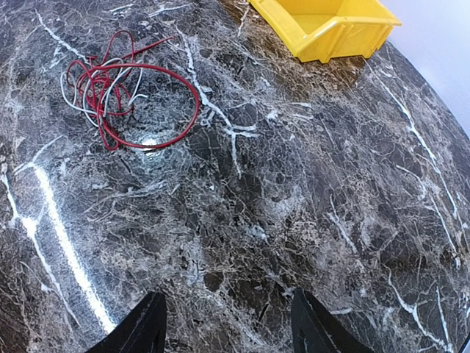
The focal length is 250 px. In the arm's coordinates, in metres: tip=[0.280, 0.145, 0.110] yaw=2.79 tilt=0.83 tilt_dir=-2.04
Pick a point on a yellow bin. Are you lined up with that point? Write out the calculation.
Yellow bin: at (319, 29)
Going straight down, the gripper lands at: (213, 289)
Gap right in the picture ≈ 0.105 m
Gap up in the picture ≈ 0.248 m
Picture right, in the arm's axes = (cos(yaw), sin(yaw)) = (cos(2.79), sin(2.79)) = (-0.939, 0.344)
Picture up, in the arm's axes = (-sin(yaw), cos(yaw)) = (-0.344, -0.939)
Move = gap right · picture right + gap up · picture up = 0.105 · (-0.939, 0.344) + 0.248 · (-0.344, -0.939) = (-0.184, -0.197) m
Goal = tip + move = (0.280, 0.145) + (-0.184, -0.197) = (0.096, -0.052) m
Distance to move = √((-0.184)² + (-0.197)²) = 0.270 m
Lined up (within 0.02 m)? 0.270 ≥ 0.02, so no
